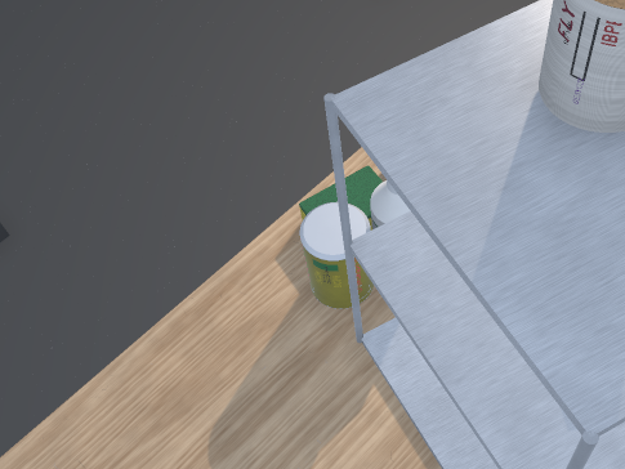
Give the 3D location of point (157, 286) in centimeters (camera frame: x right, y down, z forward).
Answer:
(-37.5, 12.7, 193.2)

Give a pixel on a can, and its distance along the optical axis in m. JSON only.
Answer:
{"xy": [331, 255], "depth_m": 0.812}

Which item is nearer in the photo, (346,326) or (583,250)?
(583,250)

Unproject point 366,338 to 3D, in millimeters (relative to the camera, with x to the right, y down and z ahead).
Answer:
(59, 113, 867)

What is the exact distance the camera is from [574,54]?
478 millimetres

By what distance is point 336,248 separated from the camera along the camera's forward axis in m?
0.816

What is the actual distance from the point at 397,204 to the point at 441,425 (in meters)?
0.229

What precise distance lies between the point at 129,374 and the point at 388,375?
287mm

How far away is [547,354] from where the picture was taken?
1.441 ft

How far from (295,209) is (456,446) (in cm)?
35.2

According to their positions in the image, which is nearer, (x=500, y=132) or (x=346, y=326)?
(x=500, y=132)

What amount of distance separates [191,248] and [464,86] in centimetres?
149.1

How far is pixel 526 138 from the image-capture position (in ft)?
1.726

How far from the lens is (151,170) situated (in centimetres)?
214.3

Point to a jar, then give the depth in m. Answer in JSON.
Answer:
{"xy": [620, 30], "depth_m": 0.447}

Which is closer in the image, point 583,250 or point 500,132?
point 583,250

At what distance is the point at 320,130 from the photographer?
7.081ft

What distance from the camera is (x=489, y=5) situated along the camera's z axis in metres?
2.362

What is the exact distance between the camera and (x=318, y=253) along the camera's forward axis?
32.11 inches
